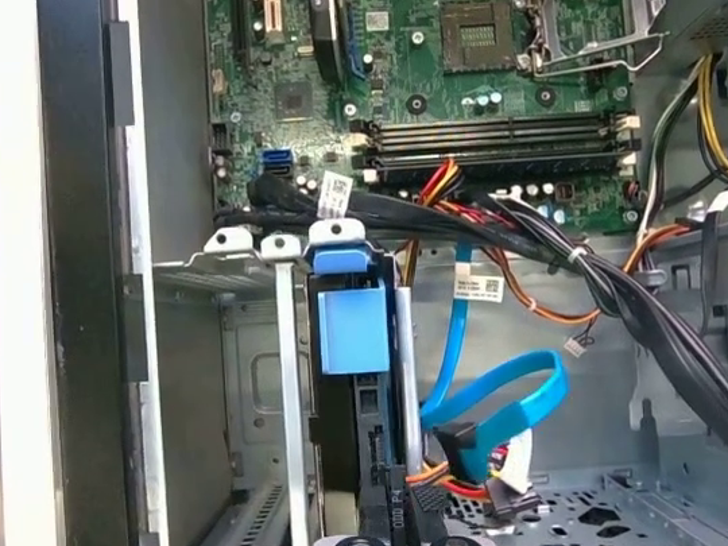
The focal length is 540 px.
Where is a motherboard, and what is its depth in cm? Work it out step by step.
Location: (372, 80)
Edge pixels: (210, 104), (631, 104)
Span in the image = 631 - 210 = 421 px
Actual span ~ 24.4 cm
Distance from the camera = focal length * actual span / span in the image = 540 * 24.4 / 421 = 31.3 cm
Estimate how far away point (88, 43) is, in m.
0.152
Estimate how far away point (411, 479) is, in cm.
17.0
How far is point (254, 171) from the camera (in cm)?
30.8
